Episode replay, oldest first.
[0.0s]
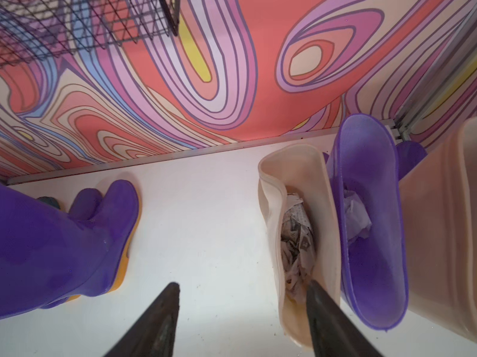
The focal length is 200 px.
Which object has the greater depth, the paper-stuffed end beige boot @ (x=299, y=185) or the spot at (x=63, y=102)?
the spot at (x=63, y=102)
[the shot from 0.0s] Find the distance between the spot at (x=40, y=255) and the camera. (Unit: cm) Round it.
around 30 centimeters
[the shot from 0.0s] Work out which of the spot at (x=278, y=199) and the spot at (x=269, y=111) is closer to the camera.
the spot at (x=278, y=199)
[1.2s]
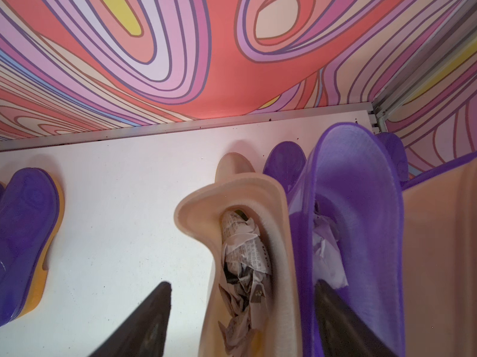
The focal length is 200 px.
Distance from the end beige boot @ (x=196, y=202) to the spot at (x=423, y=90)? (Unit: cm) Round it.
around 47 centimeters
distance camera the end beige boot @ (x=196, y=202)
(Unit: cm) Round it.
around 12 centimeters
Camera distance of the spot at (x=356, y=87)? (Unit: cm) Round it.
around 41 centimeters
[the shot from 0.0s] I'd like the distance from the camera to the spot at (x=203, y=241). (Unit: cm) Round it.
around 46 centimeters
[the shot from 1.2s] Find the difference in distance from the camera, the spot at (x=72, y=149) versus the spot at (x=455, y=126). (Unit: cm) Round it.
around 12 centimeters
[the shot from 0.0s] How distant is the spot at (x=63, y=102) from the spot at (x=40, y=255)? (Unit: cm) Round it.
around 30 centimeters
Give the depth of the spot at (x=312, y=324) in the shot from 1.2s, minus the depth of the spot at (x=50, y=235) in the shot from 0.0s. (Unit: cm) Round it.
-23 centimeters
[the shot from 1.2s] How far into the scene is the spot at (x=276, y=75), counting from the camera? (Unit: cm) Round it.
around 36 centimeters
